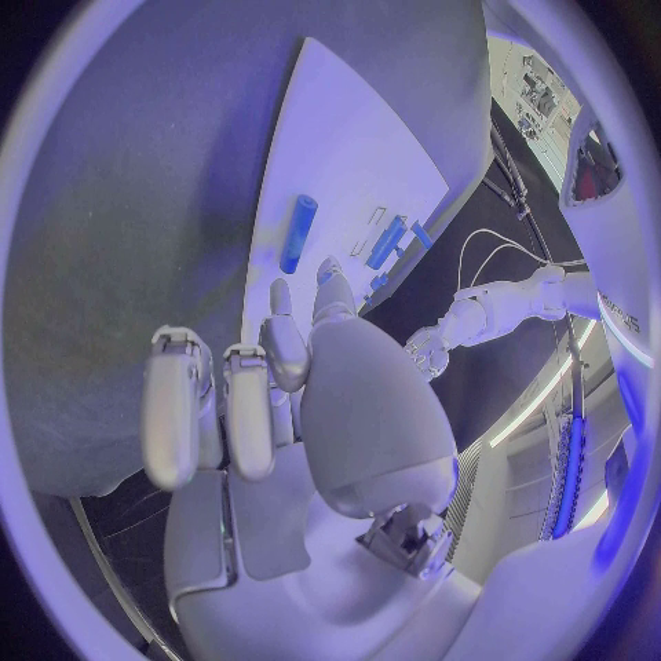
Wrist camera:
How far into the scene is the spot at 302,187, counting from the camera?
A: 7.7 inches
B: 4.1 inches
C: 2.2 inches

B: 4.1 inches

How far into the scene is the peg located at 296,230, counting from the camera?
A: 4.5 inches
B: 6.9 inches

A: 4.5 inches

How far into the scene is the spot at 251,306, counting from the camera?
A: 2.9 inches
B: 6.4 inches
C: 1.3 inches
D: 0.6 inches

B: 6.4 inches

How far into the scene is the spot at 291,212, counting from the camera?
A: 8.1 inches
B: 4.5 inches

B: 4.5 inches

How far into the scene is the spot at 378,276, counting from the camera?
A: 9.4 inches
B: 14.0 inches
C: 4.2 inches
D: 6.3 inches

B: 14.0 inches

How far into the scene is the spot at 296,194, counting from the camera?
A: 7.5 inches
B: 4.2 inches
C: 2.3 inches
D: 13.6 inches

B: 4.2 inches

Let me know the depth of the spot at 328,120.
A: 3.1 inches
B: 2.2 inches

A: 3.1 inches

What's the depth to the spot at 295,295?
A: 15.9 inches
B: 31.2 inches
C: 4.1 inches
D: 8.1 inches

D: 8.1 inches

